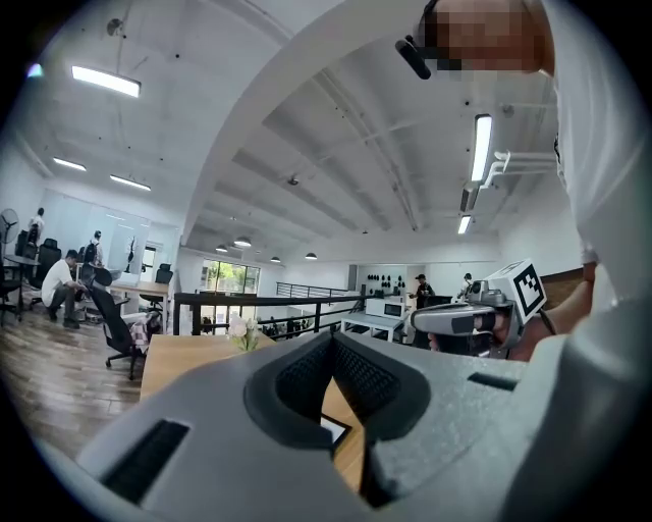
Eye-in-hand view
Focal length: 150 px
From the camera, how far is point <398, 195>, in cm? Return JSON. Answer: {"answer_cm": 339.0}
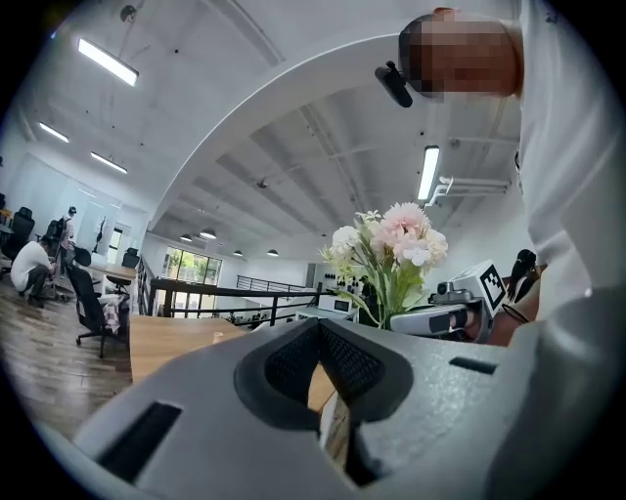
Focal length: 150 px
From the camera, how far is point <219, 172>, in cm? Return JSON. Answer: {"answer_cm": 339.6}
